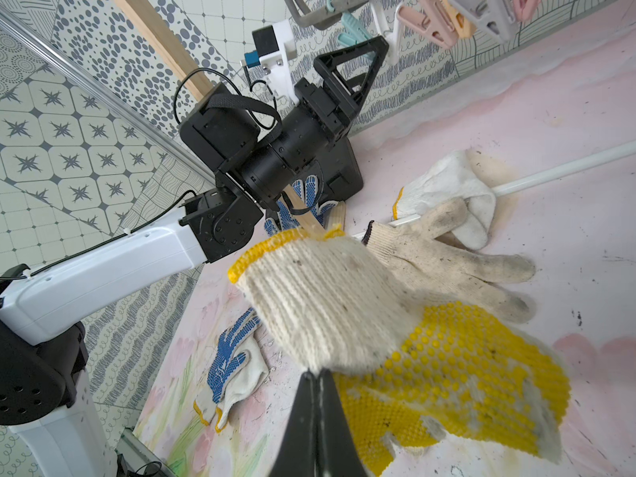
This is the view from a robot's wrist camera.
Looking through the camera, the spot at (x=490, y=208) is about 13.1 inches away.
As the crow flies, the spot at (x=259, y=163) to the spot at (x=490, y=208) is 11.1 inches.
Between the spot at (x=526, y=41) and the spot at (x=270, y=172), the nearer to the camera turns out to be the spot at (x=270, y=172).
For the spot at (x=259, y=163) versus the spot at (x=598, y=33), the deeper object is the spot at (x=598, y=33).
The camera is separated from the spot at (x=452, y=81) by 21.5 inches.
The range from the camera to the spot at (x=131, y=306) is 28.9 inches.
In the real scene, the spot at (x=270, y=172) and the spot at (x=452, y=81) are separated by 18.5 inches, point to point.
